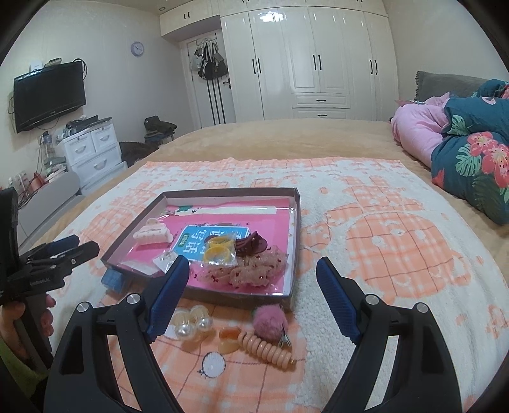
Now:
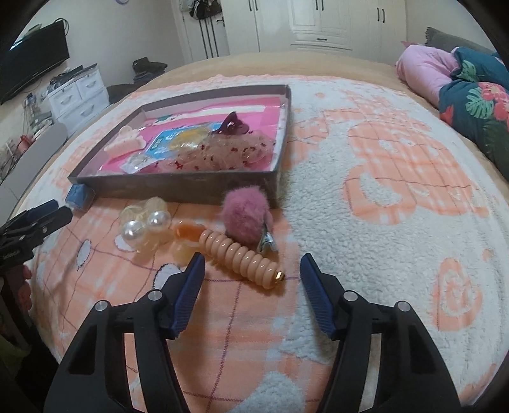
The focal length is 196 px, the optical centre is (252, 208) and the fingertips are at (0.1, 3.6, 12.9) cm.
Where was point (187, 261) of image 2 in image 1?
[227, 351]
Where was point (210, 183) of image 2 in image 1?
[243, 299]
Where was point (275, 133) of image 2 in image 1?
[287, 241]
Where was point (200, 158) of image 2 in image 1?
[231, 275]
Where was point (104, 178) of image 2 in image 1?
[144, 275]
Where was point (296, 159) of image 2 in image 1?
[304, 267]
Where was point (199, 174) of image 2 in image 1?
[235, 294]
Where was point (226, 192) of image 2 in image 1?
[255, 307]
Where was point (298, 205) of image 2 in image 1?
[305, 310]
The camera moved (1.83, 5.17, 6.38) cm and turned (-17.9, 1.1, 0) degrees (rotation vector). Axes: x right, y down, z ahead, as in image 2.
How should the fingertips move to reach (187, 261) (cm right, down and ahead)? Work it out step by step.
Same point in image 1: (227, 351)
Lens distortion: noticeable, but triangulation still works here
With the camera's turn undone = (227, 351) rotated by (17.9, -1.1, 0) degrees = (227, 273)
Parallax in x = 227 - 187 = 40 px
Pixels from centre = 227 - 252 = -25 px
Depth = (focal length · move right - pixels from centre · move ahead) / parallax = (196 · 1.83 - (-25) · 6.38) / 40 = (358.68 - (-159.5)) / 40 = 518.18 / 40 = 13.0 cm
Right of the camera ≈ -4.7 cm
Down from the camera ≈ 3.8 cm
From the fingertips = (right, down, depth) - fingertips = (-4.7, 3.8, 13.0) - (0.1, 3.6, 12.9) = (-4.8, 0.2, 0.1) cm
Is that point where the fingertips would close? maybe
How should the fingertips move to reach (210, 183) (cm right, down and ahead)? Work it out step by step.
Same point in image 1: (243, 299)
Lens distortion: too large to triangulate
Depth ≈ 14.6 cm
Right of the camera = (x - centre x) · depth / focal length = (210 - 252) · 14.6 / 196 = -3.1 cm
Down from the camera = (y - centre y) · depth / focal length = (183 - 208) · 14.6 / 196 = -1.9 cm
From the fingertips = (right, down, depth) - fingertips = (-3.1, -1.9, 14.6) - (0.1, 3.6, 12.9) = (-3.2, -5.5, 1.7) cm
Is that point where the fingertips would close? no
